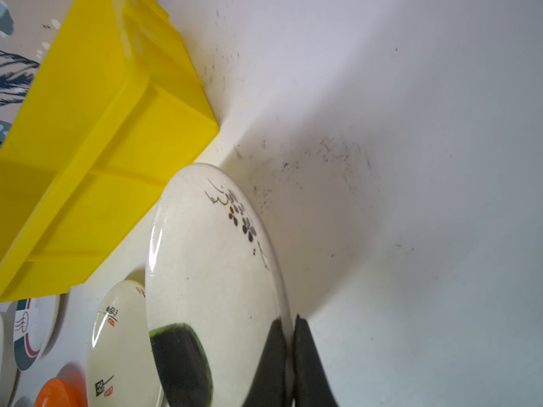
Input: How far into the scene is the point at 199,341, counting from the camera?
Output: 161 millimeters
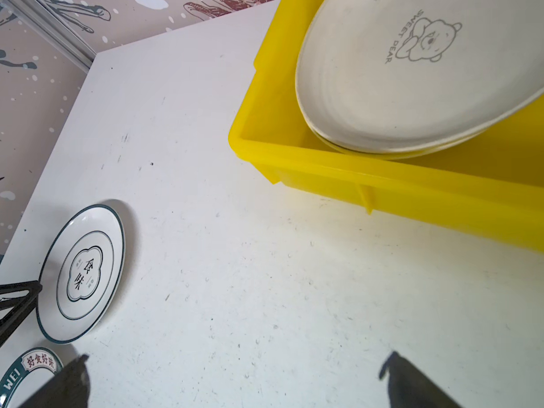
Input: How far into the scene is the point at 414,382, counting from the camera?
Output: 85 millimeters
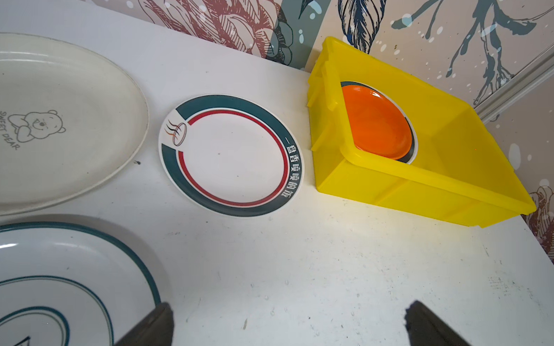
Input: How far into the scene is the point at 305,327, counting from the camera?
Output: 237 millimeters
